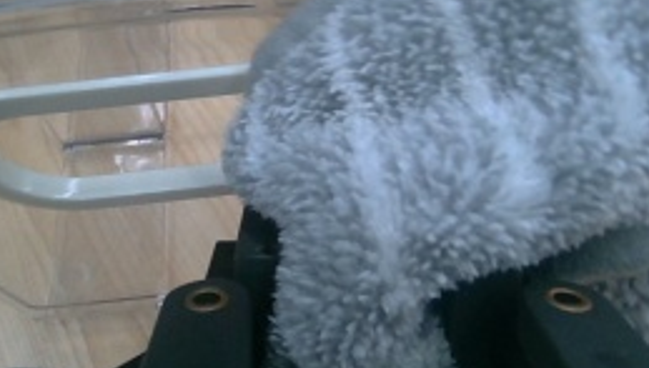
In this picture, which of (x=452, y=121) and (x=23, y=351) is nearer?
(x=452, y=121)

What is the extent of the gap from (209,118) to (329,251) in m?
0.187

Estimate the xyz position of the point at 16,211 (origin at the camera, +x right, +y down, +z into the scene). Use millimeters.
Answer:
(-132, 12, 228)

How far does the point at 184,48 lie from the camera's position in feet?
0.889

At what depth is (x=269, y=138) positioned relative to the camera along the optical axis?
3.18 inches

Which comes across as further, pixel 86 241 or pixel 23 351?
pixel 86 241

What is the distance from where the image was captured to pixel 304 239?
7.7 cm

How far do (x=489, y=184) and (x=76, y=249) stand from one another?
0.193 meters

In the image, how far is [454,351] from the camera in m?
0.081

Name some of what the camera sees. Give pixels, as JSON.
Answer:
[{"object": "fluffy cloth", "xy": [514, 131]}]

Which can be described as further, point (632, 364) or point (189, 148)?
point (189, 148)

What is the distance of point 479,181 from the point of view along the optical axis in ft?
0.240

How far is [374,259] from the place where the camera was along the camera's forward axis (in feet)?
0.241

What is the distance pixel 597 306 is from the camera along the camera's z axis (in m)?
0.072

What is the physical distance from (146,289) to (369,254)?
6.29 inches

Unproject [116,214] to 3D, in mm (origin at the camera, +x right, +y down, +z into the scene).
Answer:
(-88, 13, 227)

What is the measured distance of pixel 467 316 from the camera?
79 millimetres

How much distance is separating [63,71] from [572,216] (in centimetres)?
25.8
